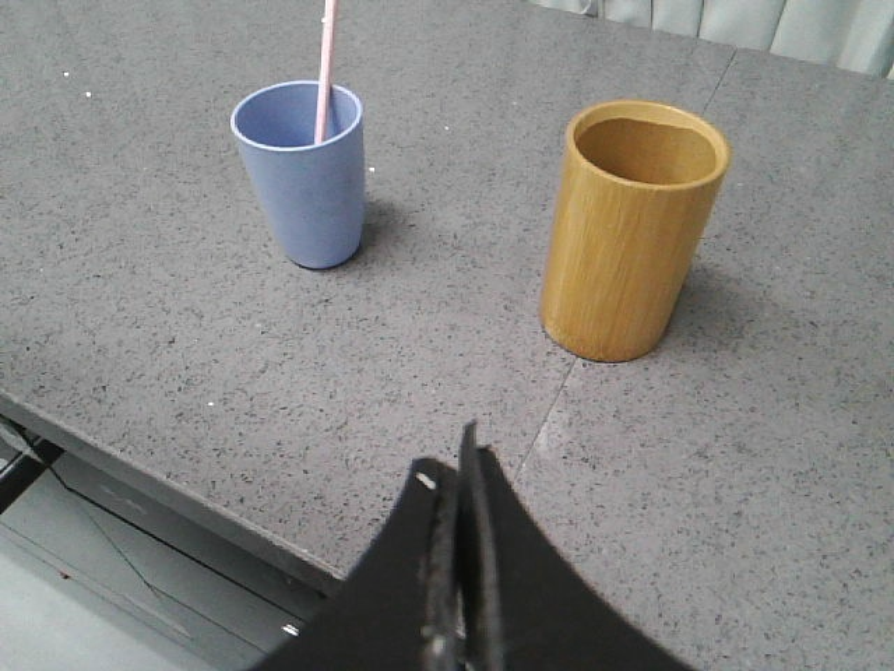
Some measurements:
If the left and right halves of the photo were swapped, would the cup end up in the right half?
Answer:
no
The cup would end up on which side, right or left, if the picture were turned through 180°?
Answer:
left
